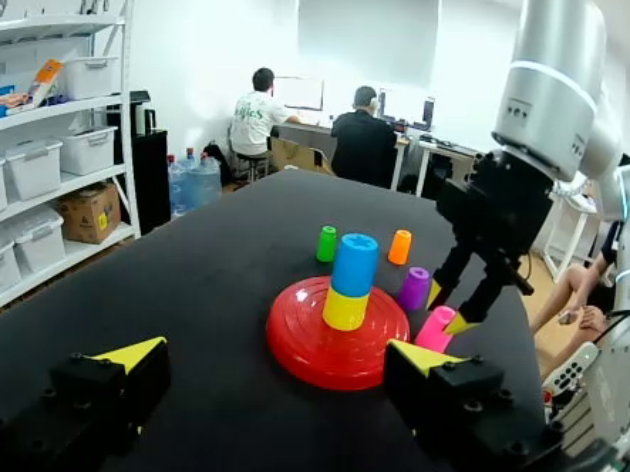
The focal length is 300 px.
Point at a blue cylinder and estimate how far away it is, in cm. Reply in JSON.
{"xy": [357, 252], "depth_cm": 28.1}
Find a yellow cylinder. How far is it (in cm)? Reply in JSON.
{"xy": [344, 312], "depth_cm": 30.5}
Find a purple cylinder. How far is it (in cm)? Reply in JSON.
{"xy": [414, 292], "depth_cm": 37.2}
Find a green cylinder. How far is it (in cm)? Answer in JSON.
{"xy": [326, 252], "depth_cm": 48.2}
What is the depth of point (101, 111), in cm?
160.9
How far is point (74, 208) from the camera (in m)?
1.375
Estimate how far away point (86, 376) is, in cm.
6.4
